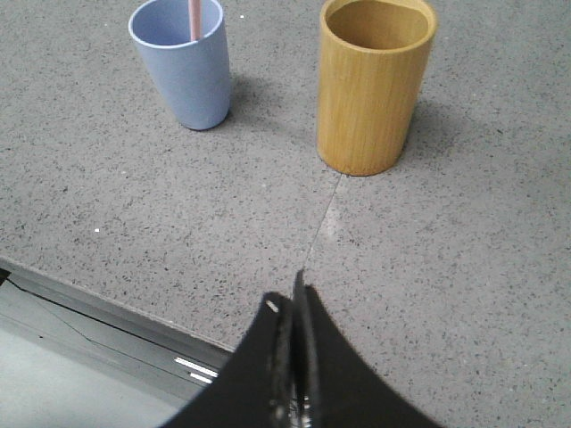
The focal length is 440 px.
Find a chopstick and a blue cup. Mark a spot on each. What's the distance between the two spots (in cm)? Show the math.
Chopstick: at (194, 17), depth ≈ 34.3 cm
Blue cup: at (182, 61), depth ≈ 35.3 cm
Gap in the image plane ≈ 3.3 cm
Depth gap = 35.3 - 34.3 = 1.0 cm
Straight-line distance = sqrt(gap in the image plane^2 + depth gap^2) = sqrt(3.3^2 + 1.0^2) = 3.4 cm
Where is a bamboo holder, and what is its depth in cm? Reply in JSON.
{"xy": [375, 84], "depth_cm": 30.9}
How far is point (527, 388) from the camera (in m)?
0.29
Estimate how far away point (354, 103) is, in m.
0.33
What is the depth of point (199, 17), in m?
0.35
